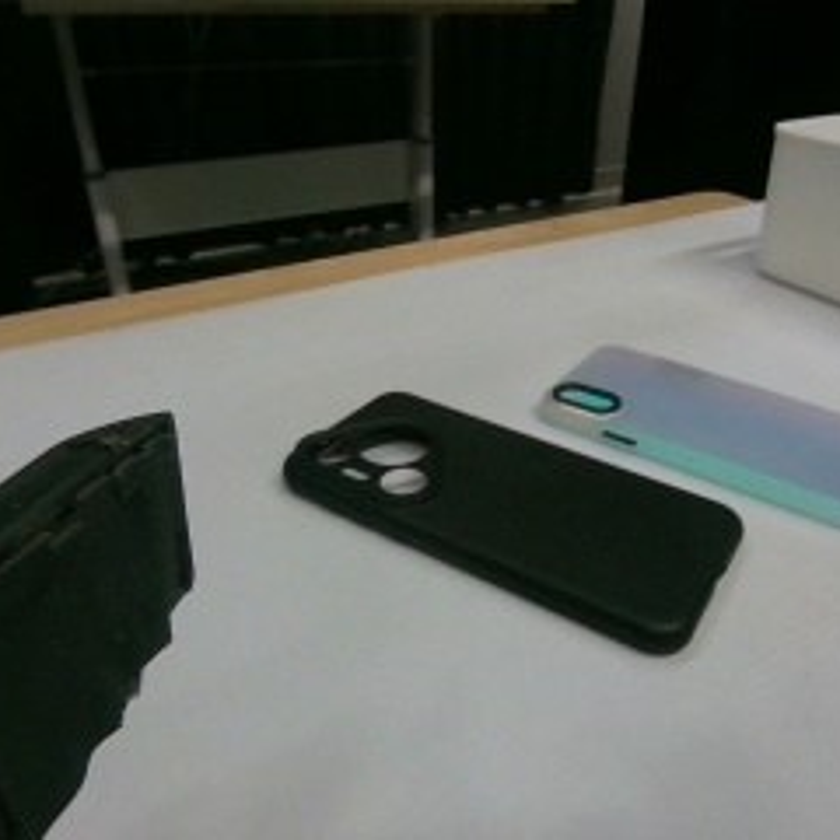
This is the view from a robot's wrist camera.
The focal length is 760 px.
further back: the iridescent phone case at pixel column 796, row 453 or the black phone case at pixel column 603, row 544	the iridescent phone case
length (the black phone case at pixel column 603, row 544)	15.8 centimetres
